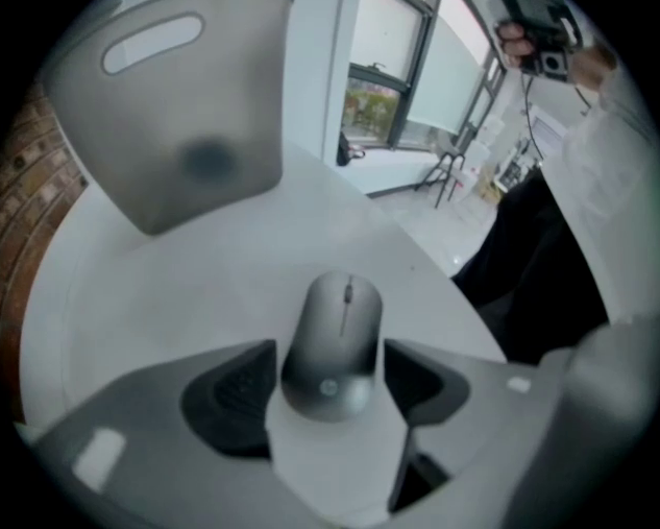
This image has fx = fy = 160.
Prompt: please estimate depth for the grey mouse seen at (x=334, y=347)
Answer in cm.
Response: Approx. 8.5 cm

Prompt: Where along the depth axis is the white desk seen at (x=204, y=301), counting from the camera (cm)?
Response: Approx. 11.3 cm

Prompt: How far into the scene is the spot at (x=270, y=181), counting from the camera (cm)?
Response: Approx. 18.8 cm

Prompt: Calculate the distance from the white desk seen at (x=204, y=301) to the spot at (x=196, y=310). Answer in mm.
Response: Approx. 11 mm

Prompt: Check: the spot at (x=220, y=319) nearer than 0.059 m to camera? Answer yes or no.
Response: No

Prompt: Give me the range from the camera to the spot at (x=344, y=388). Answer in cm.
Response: Approx. 7.3 cm

